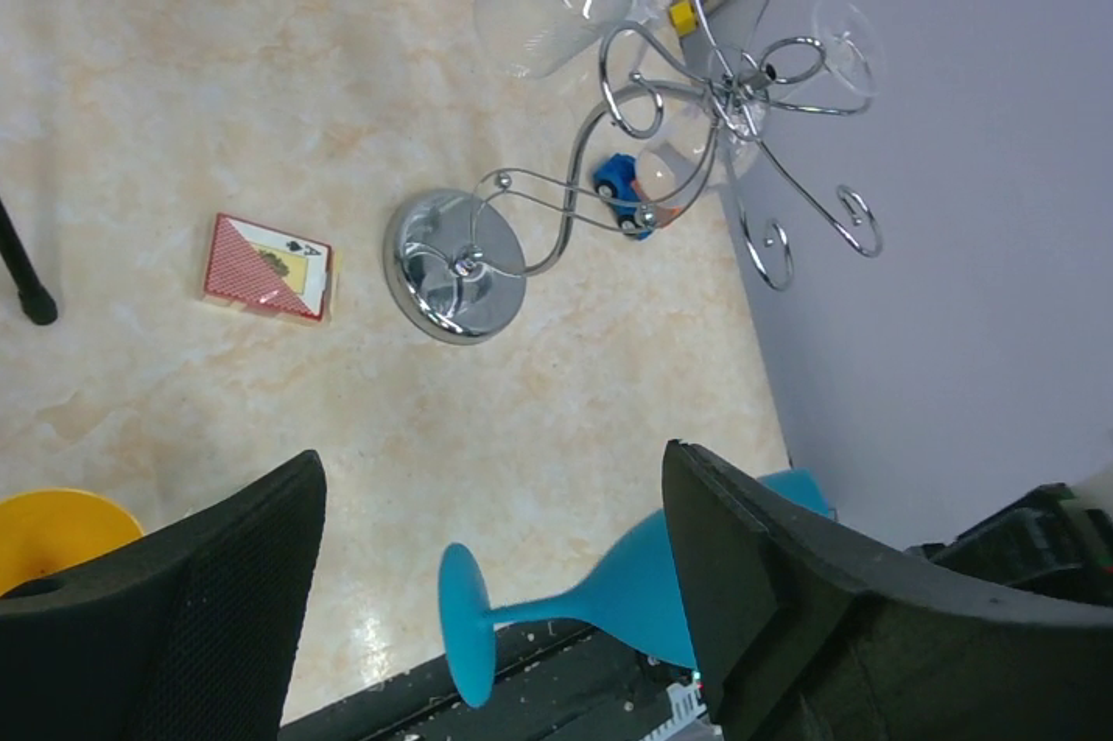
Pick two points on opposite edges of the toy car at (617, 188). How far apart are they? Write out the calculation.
Physical size: about 9.1 cm
Edges: (610, 157), (629, 236)
Size in pixels = sqrt((629 - 610)^2 + (236 - 157)^2) = 81 px
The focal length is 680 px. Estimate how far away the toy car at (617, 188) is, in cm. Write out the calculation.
Distance from the camera = focal length * physical size / size in pixels = 680 * 9.1 / 81 = 76.4 cm
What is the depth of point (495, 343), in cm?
65.0
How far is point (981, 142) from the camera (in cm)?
72.0
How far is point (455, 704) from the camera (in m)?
0.55
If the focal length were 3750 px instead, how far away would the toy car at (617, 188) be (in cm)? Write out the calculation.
Distance from the camera = focal length * physical size / size in pixels = 3750 * 9.1 / 81 = 421.3 cm
